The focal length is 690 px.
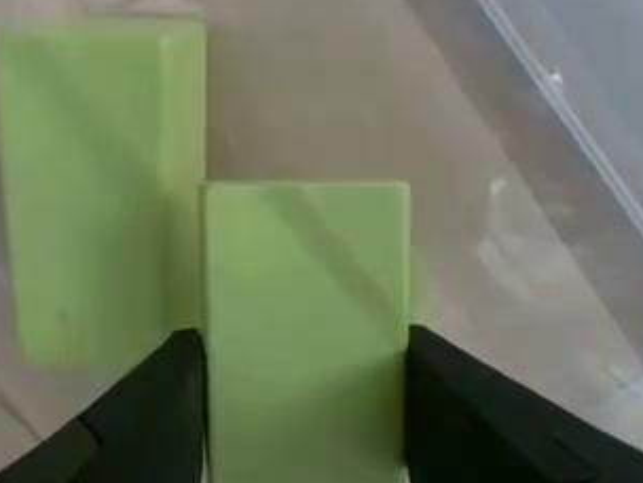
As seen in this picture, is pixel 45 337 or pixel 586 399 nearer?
pixel 45 337

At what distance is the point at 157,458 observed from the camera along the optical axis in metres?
0.068

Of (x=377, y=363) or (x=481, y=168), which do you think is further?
(x=481, y=168)

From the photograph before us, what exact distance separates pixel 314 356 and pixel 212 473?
2.2 centimetres

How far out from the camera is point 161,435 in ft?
0.231

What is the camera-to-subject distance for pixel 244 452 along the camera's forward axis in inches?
3.79

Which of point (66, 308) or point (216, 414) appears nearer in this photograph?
point (216, 414)

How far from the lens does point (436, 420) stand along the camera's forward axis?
0.087 metres

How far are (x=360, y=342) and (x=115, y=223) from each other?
0.046 metres

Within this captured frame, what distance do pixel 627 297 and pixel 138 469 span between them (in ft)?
0.394

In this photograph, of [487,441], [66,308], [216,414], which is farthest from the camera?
[66,308]

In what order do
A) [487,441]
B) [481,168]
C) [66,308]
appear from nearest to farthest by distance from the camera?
[487,441] < [66,308] < [481,168]

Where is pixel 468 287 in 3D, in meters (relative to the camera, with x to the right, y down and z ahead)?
(0.031, 0.010, 0.152)

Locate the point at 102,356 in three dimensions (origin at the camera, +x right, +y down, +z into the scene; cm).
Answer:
(-3.9, 2.1, 11.9)

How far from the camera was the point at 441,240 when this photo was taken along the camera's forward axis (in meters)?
0.148

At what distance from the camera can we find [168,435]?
0.073 m

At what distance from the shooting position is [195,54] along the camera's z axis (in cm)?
12.1

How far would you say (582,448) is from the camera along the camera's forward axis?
0.071 meters

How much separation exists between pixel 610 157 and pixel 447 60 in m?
0.037

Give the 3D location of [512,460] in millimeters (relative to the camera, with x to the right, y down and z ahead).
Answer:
(18, 21, 69)

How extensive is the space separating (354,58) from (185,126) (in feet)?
0.126

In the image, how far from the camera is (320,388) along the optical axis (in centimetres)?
9.7

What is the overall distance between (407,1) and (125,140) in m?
0.060
